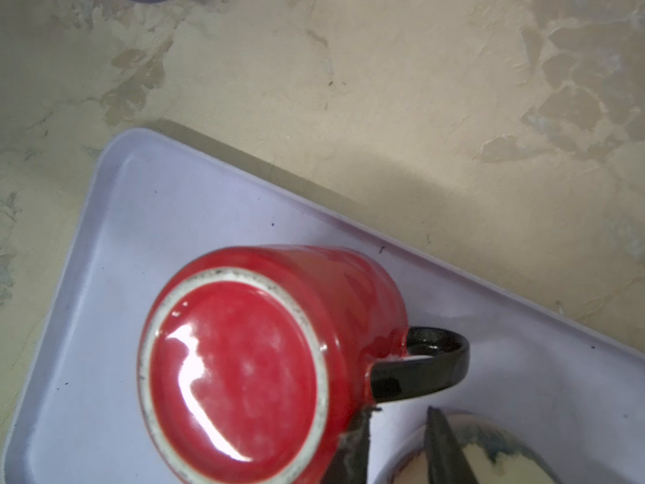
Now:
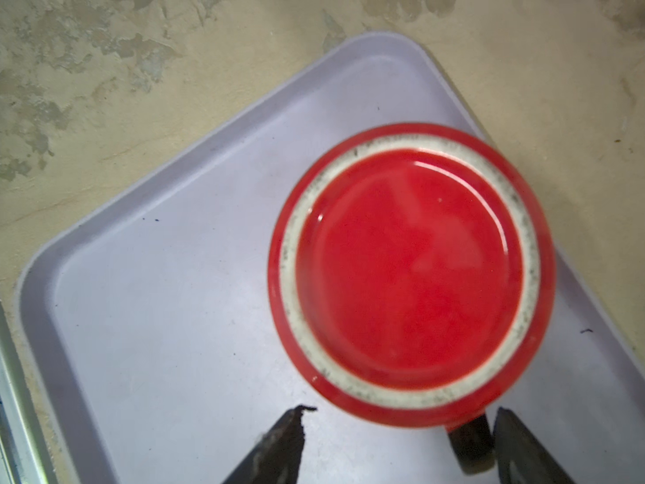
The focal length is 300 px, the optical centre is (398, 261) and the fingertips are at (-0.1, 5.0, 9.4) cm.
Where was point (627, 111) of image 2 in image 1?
[325, 54]
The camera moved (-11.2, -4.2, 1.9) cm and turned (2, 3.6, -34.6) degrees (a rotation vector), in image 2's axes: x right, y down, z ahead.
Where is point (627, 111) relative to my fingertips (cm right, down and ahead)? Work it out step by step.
Match in image 1: (325, 54)
Lens distortion: small
Corrected for the turn = (325, 54) rotated by (-2, -3.6, 34.6) degrees = (434, 58)
Parallax in x = 434 − 627 = -193 px
Pixels from centre = 434 − 398 = 36 px
Depth = (focal length × move right − pixels from centre × move ahead) / parallax = (300 × (-11.2) − 36 × 1.9) / (-193) = (-3360 − 68.4) / (-193) = -3428.4 / (-193) = 17.8 cm
Right of the camera ≈ 13.7 cm
Down from the camera ≈ -8.4 cm
From the fingertips = (right, down, depth) − fingertips = (13.7, -8.4, 17.8) − (-0.1, 5.0, 9.4) = (13.8, -13.4, 8.4) cm
Between the fingers? no
